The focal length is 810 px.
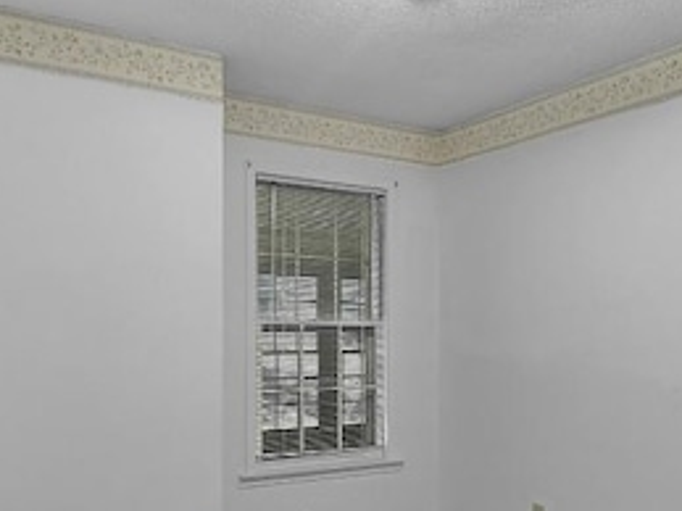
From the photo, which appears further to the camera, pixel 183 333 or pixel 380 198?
pixel 380 198

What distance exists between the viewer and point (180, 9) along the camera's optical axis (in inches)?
123

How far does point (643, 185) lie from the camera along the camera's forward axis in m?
3.48

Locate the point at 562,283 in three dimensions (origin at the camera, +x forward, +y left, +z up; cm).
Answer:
(387, -108, -14)

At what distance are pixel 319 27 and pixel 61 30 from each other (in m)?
0.98

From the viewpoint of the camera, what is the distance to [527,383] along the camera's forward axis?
403cm

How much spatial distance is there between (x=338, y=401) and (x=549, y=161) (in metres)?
1.71

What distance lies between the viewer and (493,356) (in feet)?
14.0

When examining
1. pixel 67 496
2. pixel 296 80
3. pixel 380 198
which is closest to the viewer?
pixel 67 496

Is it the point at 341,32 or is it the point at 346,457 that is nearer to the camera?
the point at 341,32

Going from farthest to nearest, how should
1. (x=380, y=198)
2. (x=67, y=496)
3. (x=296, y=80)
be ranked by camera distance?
(x=380, y=198) → (x=296, y=80) → (x=67, y=496)

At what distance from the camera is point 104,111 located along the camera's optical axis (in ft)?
11.0

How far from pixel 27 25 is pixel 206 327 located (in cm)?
133

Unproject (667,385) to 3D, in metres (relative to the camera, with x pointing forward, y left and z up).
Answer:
(3.27, -1.38, -0.55)

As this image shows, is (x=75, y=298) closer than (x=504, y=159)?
Yes

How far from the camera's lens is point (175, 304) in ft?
11.3

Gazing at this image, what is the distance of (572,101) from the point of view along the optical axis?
153 inches

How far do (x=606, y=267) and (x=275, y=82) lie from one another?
1781 mm

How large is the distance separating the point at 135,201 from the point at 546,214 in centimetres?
195

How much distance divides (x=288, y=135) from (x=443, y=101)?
2.69ft

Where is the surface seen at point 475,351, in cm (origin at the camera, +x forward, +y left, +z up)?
(441, -75, -54)

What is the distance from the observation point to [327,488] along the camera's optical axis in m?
4.28

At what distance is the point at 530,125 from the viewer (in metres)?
4.13
